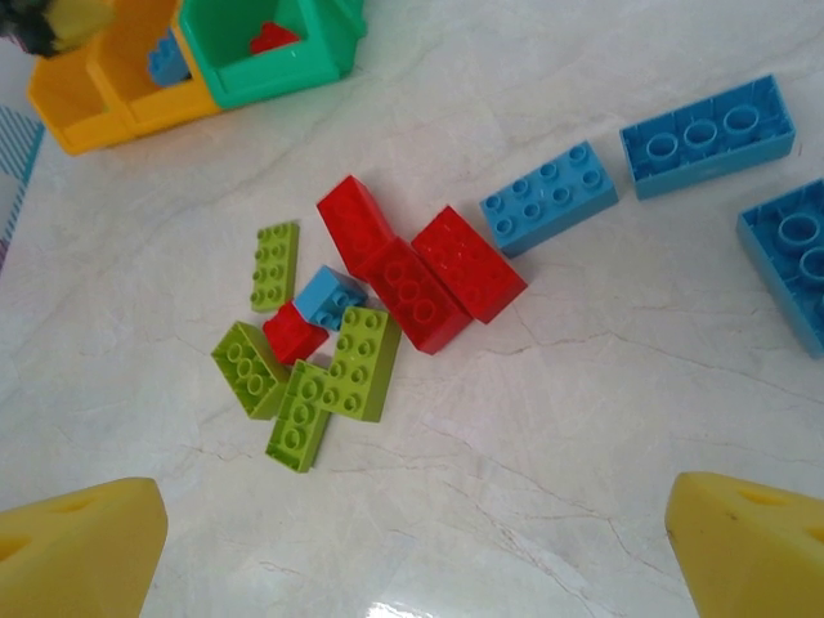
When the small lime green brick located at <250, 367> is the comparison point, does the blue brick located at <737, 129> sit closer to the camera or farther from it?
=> closer
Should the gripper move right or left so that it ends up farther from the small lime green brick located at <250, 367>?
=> right
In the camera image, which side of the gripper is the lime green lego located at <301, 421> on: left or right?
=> left
